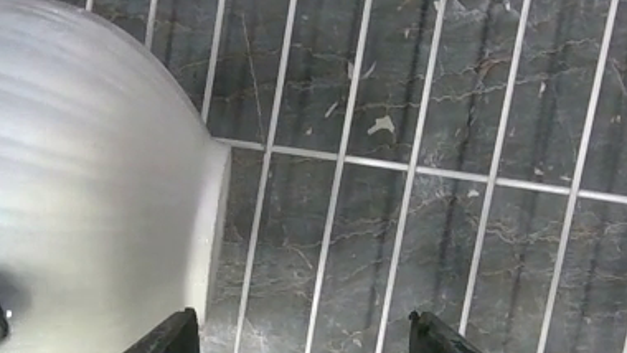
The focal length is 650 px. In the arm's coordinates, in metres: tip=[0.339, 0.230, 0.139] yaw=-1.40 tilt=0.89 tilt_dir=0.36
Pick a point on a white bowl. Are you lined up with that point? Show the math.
White bowl: pixel (55, 175)
Where the gripper would land if it went straight down: (372, 294)
Error right in the picture ≈ -0.048 m
Error up in the picture ≈ 0.036 m
Picture right, in the arm's axes = (cos(yaw), sin(yaw)) = (cos(-1.40), sin(-1.40)) = (0.170, -0.985)
Picture up, in the arm's axes = (-sin(yaw), cos(yaw)) = (0.985, 0.170)
Move = error right × picture right + error up × picture up = -0.048 × (0.170, -0.985) + 0.036 × (0.985, 0.170) = (0.027, 0.053) m
Goal = tip + move = (0.339, 0.230) + (0.027, 0.053) = (0.366, 0.283) m
Length of the move = √(0.027² + 0.053²) = 0.059 m
Lined up (within 0.02 m)? 0.059 ≥ 0.02, so no
